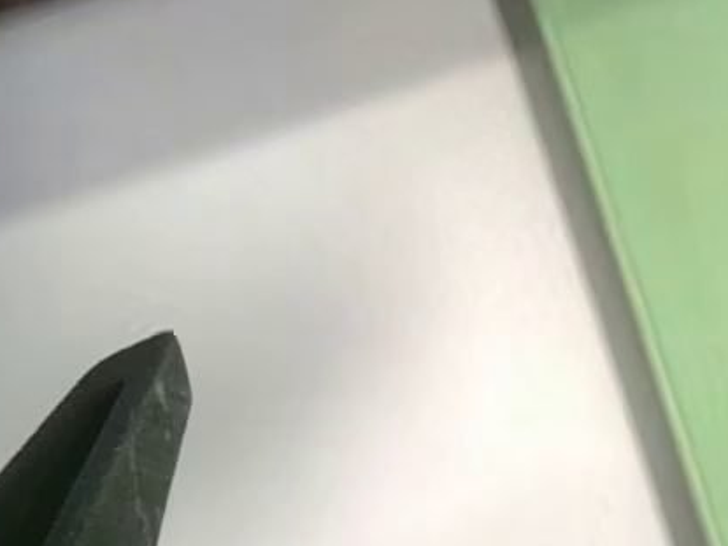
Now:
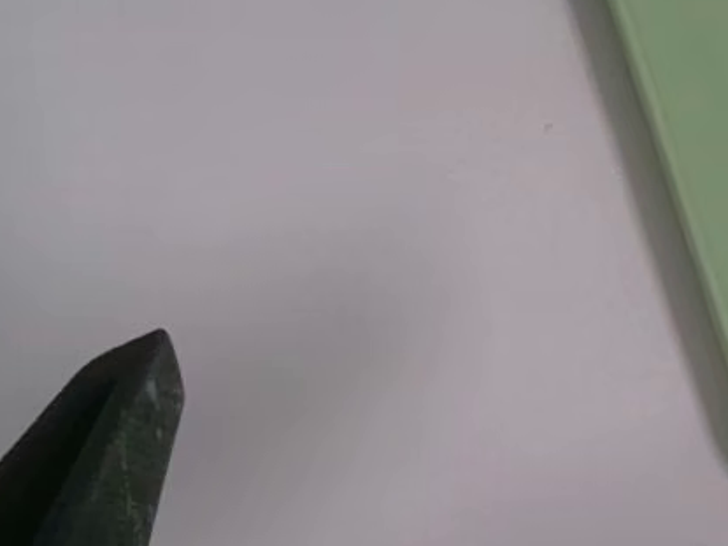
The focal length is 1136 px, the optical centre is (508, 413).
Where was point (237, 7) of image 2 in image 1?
[300, 354]
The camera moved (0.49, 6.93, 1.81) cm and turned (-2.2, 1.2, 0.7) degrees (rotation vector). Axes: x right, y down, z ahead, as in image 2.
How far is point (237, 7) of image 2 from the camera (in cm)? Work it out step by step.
Match in image 1: (300, 354)
Lens distortion: small
Without the rotation = (300, 354) rotated by (2.2, -1.2, -0.7) degrees = (274, 313)
Parallax in y = 313 - 7 = 306 px
Pixels from centre = 313 - 413 = -100 px
Depth = (focal length · move down - pixels from centre · move ahead) / parallax = (1136 · 6.93 - (-100) · 1.81) / 306 = (7872.48 - (-181)) / 306 = 8053.48 / 306 = 26.3 cm
